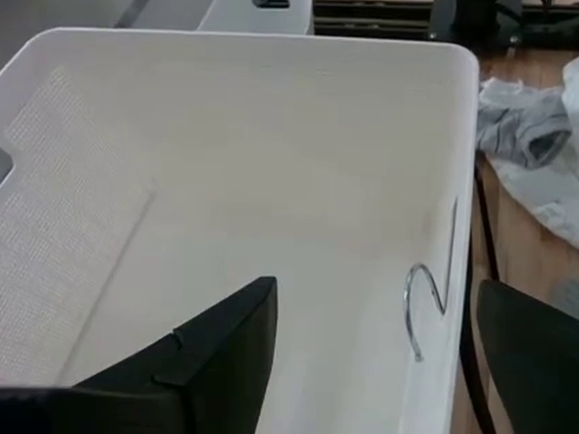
What's the camera depth reading for pixel [214, 43]? Round it. Tell me briefly.
Its depth is about 0.36 m.
Work out how far pixel [286, 294] is from the camera's viewpoint. Round it. Tell me briefly.
It's 0.46 m away.
Tell me: pixel [35, 382] or pixel [502, 10], which is nearer the camera? Tell me briefly.
Looks like pixel [35, 382].
How much distance separates the camera from pixel [516, 172]? Round it. Tell me briefly.
That's 0.46 m.
